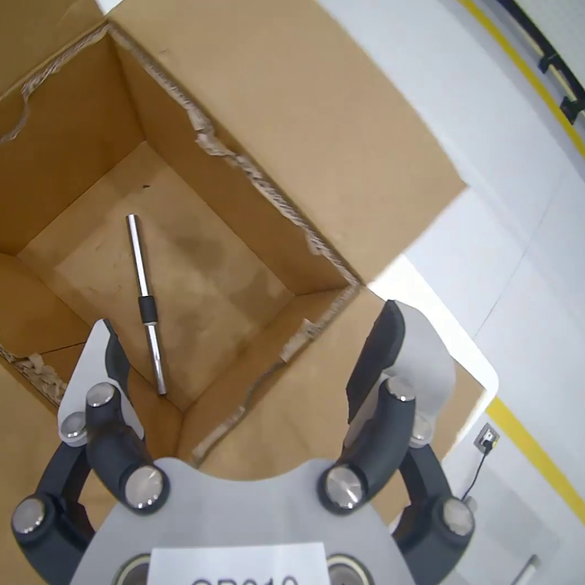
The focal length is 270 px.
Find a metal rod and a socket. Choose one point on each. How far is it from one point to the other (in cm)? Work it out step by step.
Metal rod: pixel (147, 305), depth ≈ 32.3 cm
Socket: pixel (489, 433), depth ≈ 114.2 cm
Difference in the image plane ≈ 133.5 cm
Depth difference = 114.2 - 32.3 = 81.9 cm
Distance = √(difference in the image plane² + depth difference²) = √(133.5² + 81.9²) = 156.6 cm
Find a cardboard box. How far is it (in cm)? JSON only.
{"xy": [275, 171], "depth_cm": 20.9}
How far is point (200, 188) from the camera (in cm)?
32.7
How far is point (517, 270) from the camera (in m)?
1.22
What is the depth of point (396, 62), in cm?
114.3
